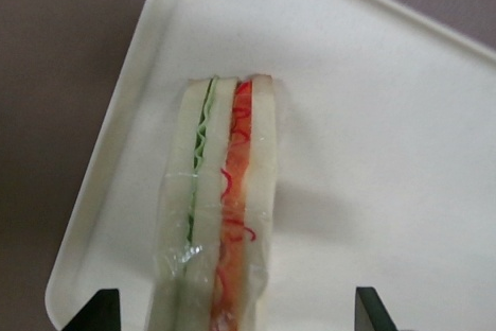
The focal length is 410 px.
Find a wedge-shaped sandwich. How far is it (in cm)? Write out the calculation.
Pixel: (214, 221)
Edge pixels: (158, 225), (272, 232)
Size in pixels = sqrt((272 - 158)^2 + (232 - 225)^2) = 114 px
True size: about 4.9 cm
Depth = focal length * true size / size in pixels = 410 * 4.9 / 114 = 17.6 cm
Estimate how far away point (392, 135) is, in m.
0.238
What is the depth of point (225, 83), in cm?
22.5
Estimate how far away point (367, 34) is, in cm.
22.4
